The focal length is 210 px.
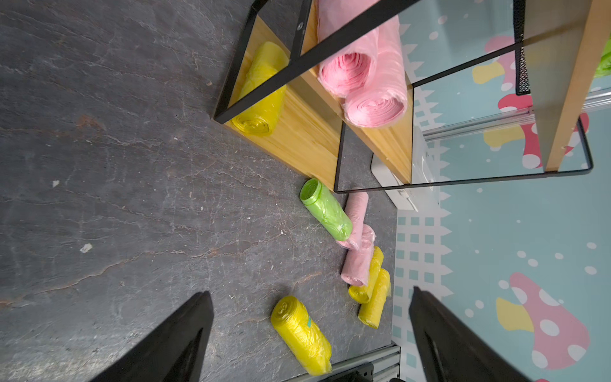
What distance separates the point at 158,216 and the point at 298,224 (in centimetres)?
22.4

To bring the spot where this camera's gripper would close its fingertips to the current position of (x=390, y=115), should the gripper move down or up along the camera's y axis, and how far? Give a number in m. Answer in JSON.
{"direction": "up", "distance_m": 0.116}

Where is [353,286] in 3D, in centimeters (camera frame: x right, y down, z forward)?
(10.5, 21.8, 49.3)

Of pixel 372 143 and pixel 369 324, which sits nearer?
pixel 372 143

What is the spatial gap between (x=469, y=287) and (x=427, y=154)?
389 mm

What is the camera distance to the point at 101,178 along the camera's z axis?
8.20 inches

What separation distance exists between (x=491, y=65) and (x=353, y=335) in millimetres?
763

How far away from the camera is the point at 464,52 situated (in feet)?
1.87

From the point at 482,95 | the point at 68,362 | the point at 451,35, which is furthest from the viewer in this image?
the point at 482,95

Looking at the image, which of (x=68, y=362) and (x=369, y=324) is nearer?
(x=68, y=362)

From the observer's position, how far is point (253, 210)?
13.09 inches

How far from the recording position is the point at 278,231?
1.194ft

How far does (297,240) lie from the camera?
0.39m

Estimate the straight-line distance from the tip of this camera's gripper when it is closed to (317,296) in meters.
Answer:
0.36

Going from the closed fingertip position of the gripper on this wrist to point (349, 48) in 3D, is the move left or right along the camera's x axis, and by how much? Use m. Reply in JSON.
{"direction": "right", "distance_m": 0.031}

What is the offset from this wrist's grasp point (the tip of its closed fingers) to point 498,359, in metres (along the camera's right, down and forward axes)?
(0.049, -0.008, -0.040)

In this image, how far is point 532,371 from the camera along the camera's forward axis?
1.644 feet

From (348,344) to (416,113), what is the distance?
2.435ft

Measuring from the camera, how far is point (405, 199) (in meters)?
0.69

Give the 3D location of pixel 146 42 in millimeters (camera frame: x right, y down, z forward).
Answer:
(-187, -155, 246)

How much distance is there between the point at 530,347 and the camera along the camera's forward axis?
1.695 ft

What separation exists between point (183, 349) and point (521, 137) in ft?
3.19

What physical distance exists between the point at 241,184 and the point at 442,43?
0.62 m

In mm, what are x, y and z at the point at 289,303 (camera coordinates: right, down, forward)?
(-30, 173, 332)

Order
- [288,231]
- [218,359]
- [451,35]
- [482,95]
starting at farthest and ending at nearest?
[482,95]
[451,35]
[288,231]
[218,359]

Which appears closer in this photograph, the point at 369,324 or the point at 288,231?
the point at 288,231

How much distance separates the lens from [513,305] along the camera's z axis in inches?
22.07
